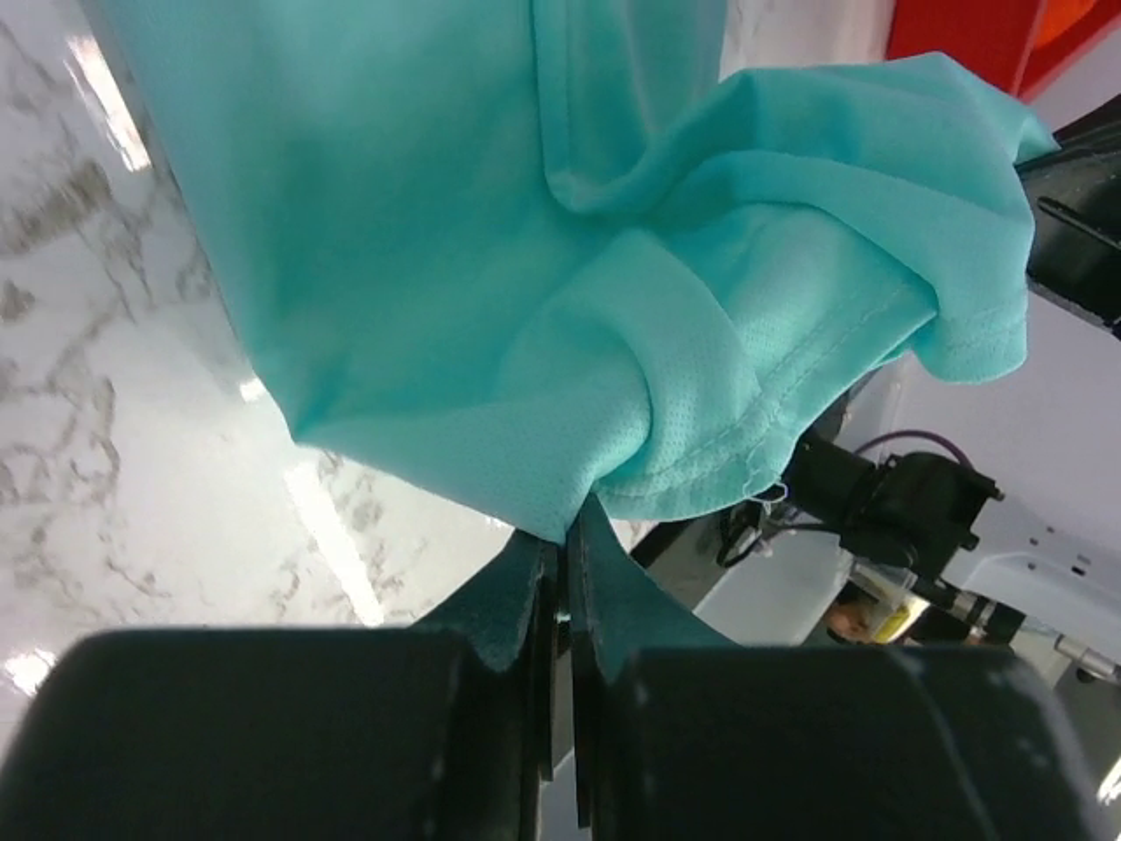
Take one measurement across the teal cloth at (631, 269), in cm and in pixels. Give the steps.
True span ≈ 19.4 cm
Edge pixels: (216, 269), (1023, 269)
Span in the image = 1023 - 216 = 807 px
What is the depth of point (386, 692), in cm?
3.2
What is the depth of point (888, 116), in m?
0.168
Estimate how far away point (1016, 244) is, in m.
0.156
